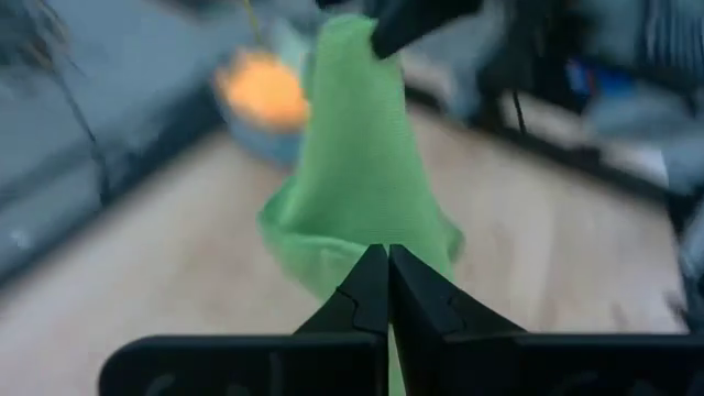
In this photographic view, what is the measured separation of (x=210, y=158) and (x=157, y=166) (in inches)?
2.88

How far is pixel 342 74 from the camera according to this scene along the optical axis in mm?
180

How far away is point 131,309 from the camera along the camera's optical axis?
38.6cm

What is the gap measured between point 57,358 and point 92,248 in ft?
0.420

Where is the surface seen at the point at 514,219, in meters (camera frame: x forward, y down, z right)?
(0.551, 0.027, 0.247)

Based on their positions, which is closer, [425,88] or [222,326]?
[222,326]

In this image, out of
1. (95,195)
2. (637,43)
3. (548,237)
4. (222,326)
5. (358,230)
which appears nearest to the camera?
(358,230)

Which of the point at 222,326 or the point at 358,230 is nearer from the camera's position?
the point at 358,230

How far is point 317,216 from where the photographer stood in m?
0.201

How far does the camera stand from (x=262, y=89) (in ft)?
1.651

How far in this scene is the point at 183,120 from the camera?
1.905 ft

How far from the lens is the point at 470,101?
71.4 centimetres

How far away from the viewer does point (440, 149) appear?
0.636 m

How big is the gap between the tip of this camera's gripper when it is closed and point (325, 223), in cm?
9.6

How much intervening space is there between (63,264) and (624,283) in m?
0.726

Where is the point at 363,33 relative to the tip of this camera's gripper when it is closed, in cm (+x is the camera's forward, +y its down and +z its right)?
(6.6, -10.2, -0.6)

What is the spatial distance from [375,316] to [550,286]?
50.0cm

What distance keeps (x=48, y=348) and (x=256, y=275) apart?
21.0 centimetres

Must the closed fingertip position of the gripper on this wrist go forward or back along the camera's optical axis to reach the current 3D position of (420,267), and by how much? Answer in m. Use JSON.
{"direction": "back", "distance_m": 0.022}

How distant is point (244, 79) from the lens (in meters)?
0.509

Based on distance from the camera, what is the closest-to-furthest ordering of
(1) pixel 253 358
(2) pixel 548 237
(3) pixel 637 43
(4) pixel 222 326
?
(1) pixel 253 358 < (4) pixel 222 326 < (2) pixel 548 237 < (3) pixel 637 43

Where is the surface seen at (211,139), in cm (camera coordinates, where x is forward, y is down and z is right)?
(57.2, -10.1, -23.0)

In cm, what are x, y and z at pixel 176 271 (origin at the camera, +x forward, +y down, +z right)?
(42.2, 8.3, -21.2)

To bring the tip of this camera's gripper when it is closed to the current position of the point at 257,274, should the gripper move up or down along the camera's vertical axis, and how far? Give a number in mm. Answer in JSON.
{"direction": "down", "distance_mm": 70}

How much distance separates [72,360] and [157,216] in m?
0.183

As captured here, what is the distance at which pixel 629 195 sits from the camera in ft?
2.044
